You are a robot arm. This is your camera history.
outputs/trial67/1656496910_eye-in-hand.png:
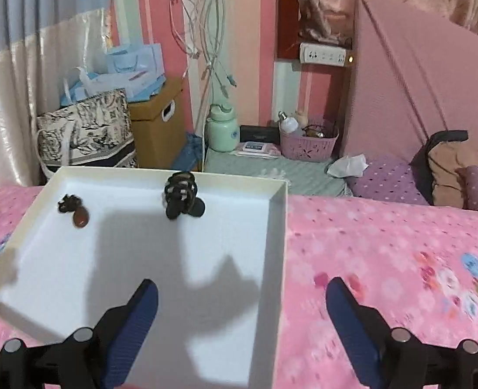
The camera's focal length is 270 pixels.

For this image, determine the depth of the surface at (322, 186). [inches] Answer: Approximately 31 in
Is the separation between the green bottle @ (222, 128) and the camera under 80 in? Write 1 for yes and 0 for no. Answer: 1
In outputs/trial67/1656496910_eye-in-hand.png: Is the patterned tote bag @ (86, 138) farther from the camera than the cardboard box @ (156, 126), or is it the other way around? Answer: The cardboard box
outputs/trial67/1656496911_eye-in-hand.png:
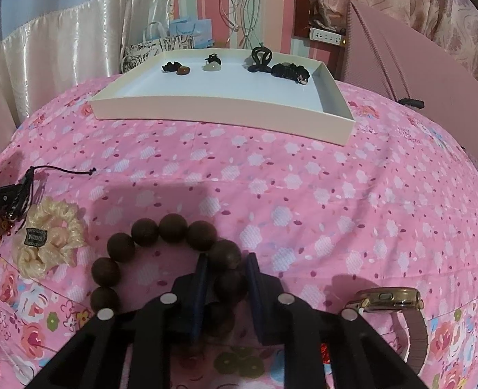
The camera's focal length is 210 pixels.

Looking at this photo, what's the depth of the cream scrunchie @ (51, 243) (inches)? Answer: Approximately 4 in
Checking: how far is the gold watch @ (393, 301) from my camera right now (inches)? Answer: Approximately 3 in
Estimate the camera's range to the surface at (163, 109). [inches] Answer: Approximately 9 in
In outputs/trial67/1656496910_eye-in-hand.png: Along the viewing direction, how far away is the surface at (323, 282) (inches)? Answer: Approximately 10 in
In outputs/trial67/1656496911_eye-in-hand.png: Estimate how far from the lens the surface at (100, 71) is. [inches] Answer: Approximately 16 in
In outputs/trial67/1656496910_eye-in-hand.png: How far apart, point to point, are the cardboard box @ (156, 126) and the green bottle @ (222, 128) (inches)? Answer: Approximately 9 in
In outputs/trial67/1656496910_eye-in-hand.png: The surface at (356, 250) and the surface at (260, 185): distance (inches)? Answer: Approximately 5 in
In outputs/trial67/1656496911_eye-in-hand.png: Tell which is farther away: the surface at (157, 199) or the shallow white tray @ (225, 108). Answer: The shallow white tray @ (225, 108)
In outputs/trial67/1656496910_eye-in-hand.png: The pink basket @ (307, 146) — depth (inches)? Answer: Approximately 33 in
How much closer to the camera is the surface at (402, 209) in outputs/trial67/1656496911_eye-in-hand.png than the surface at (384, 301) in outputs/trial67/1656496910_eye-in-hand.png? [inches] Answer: 3 in
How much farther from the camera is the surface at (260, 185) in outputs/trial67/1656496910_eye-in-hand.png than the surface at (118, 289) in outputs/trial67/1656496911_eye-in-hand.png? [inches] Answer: 8 in
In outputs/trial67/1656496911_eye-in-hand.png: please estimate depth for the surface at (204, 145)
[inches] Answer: Approximately 8 in
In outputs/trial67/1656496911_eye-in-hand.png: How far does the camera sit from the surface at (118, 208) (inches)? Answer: Approximately 6 in
